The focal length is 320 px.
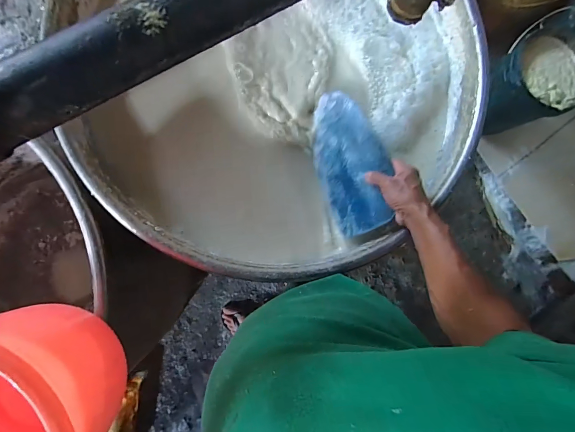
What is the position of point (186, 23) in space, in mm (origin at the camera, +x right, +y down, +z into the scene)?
(-70, -134, 222)

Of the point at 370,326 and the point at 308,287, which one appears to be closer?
the point at 370,326

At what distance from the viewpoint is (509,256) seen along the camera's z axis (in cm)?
153.1

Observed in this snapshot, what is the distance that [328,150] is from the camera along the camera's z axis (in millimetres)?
689

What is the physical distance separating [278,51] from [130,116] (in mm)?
344

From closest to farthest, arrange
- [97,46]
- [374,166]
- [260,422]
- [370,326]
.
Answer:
1. [97,46]
2. [260,422]
3. [370,326]
4. [374,166]

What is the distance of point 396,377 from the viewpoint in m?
0.251

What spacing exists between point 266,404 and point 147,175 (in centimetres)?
50.4

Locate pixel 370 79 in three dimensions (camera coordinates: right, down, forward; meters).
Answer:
(0.187, -0.307, 0.716)

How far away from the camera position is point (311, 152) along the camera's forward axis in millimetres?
714

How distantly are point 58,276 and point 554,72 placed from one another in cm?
211.7

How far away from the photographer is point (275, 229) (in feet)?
2.236

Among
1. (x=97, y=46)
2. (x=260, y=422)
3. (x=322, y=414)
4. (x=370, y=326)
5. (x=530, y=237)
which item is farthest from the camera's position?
(x=530, y=237)

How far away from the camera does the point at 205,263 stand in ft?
1.811

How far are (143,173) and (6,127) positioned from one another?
17.82 inches

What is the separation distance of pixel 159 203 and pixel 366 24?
59.8cm

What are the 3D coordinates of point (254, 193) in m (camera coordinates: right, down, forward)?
(-0.069, -0.048, 0.686)

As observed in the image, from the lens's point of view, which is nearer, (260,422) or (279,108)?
(260,422)

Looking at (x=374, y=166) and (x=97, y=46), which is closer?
(x=97, y=46)

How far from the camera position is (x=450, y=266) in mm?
453

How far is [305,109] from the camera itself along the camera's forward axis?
2.294ft

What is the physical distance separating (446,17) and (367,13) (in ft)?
0.572

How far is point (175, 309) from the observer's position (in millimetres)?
1323
